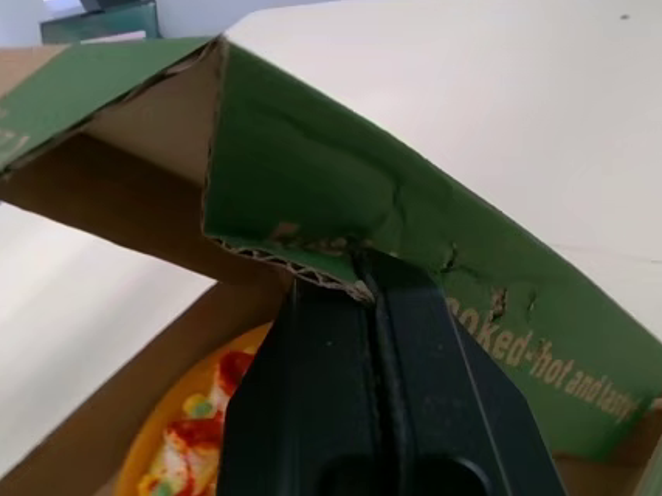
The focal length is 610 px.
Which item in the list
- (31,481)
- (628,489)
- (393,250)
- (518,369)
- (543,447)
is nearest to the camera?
(543,447)

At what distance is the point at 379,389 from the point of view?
0.07 meters

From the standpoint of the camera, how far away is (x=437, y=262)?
104 millimetres

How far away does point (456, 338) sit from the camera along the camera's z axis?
7.0 centimetres

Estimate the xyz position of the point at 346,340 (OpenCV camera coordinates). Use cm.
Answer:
(0.2, 1.0, 6.8)

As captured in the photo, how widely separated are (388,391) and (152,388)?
28.6 cm

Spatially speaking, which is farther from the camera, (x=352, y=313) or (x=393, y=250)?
(x=393, y=250)

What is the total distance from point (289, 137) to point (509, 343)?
2.84 inches

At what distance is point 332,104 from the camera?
0.08 meters

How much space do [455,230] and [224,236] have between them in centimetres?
4.2

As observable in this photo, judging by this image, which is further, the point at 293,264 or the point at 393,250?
the point at 393,250

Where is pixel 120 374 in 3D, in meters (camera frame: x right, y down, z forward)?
(-0.110, 0.066, 0.315)

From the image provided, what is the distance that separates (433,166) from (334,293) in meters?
0.03

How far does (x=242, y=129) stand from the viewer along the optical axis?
0.240 feet

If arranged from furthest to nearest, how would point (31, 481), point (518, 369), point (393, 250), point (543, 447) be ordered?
1. point (31, 481)
2. point (518, 369)
3. point (393, 250)
4. point (543, 447)

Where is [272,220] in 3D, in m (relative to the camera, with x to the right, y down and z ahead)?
(-0.008, -0.004, 0.082)

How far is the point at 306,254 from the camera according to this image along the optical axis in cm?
8.0

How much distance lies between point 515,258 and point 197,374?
24.4 centimetres

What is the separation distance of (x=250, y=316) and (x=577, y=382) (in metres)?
0.22

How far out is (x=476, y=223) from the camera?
0.10m

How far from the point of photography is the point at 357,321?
0.232 ft

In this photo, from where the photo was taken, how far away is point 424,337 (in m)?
0.07

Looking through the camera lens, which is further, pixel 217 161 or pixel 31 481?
pixel 31 481
